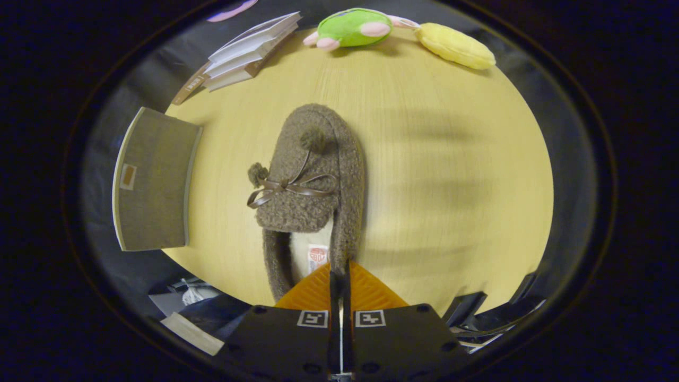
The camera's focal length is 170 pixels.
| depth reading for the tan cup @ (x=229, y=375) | no tan cup in this image |
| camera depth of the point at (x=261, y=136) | 0.223 m |
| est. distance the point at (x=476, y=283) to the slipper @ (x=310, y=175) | 0.257 m |
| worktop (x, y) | (x=451, y=175) |
